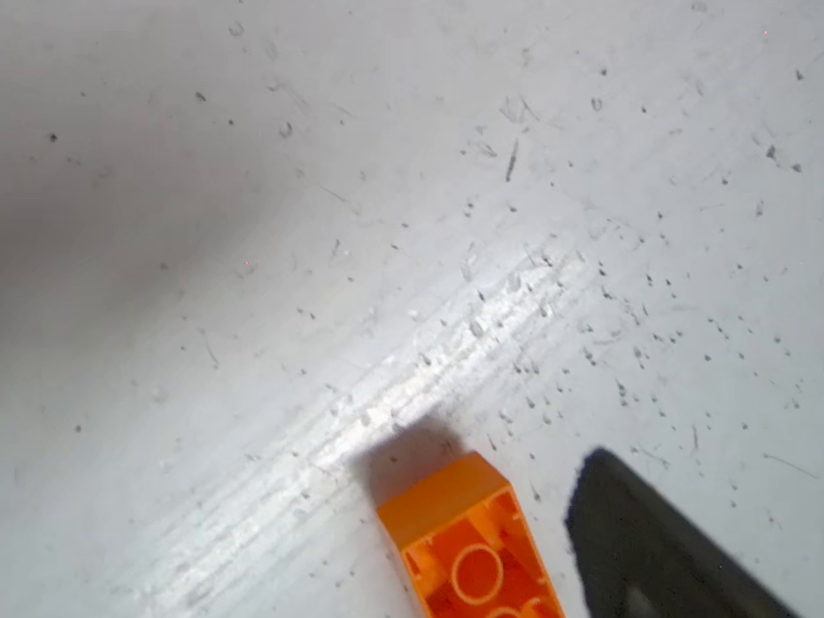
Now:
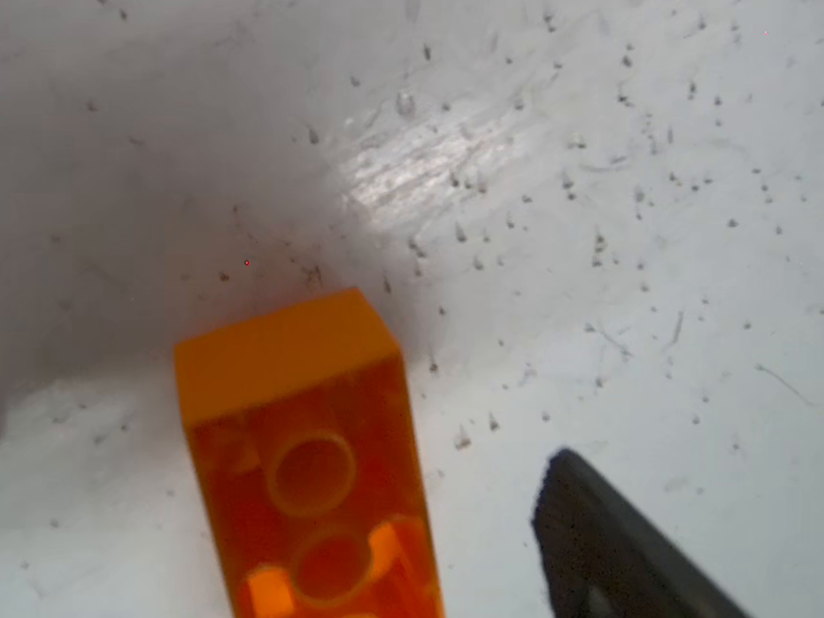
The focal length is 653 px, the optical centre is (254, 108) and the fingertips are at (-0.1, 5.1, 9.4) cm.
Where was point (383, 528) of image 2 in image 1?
[529, 605]
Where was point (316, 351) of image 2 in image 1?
[461, 495]
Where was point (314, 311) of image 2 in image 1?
[453, 471]
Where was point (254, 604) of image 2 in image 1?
out of view
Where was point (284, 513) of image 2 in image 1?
[467, 602]
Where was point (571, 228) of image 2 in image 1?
[600, 383]
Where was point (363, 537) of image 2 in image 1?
[518, 613]
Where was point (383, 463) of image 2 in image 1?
[518, 561]
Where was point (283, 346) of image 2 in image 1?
[440, 496]
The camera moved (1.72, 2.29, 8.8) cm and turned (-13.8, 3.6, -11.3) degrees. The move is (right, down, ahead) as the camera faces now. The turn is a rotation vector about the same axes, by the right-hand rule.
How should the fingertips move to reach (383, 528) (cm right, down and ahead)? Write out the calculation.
In image 1: (529, 605)
Lens distortion: small, but non-square pixels can throw off triangulation
Depth ≈ 9.7 cm
Right of the camera ≈ 1.9 cm
Down from the camera ≈ 5.9 cm
Offset = (right, down, depth) − fingertips = (1.9, 5.9, 9.7) − (-0.1, 5.1, 9.4) = (2.0, 0.8, 0.3) cm
Would the fingertips close on that exact spot? yes
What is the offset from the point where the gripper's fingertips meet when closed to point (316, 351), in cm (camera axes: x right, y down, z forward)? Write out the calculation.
In image 1: (461, 495)
Lens distortion: small, but non-square pixels can throw off triangulation
Depth ≈ 9.7 cm
Right of the camera ≈ 0.9 cm
Down from the camera ≈ 3.4 cm
Offset = (right, down, depth) − fingertips = (0.9, 3.4, 9.7) − (-0.1, 5.1, 9.4) = (1.0, -1.7, 0.3) cm
Would the fingertips close on that exact spot? maybe
